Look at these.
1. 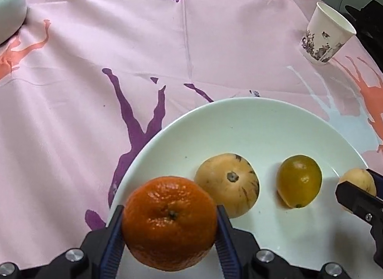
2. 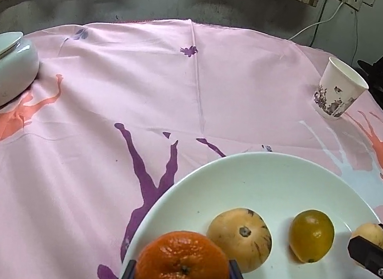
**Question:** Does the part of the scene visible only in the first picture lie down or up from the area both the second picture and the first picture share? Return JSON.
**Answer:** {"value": "down"}

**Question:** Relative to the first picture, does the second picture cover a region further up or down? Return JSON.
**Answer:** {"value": "up"}

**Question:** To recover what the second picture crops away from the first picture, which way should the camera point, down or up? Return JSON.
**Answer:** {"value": "down"}

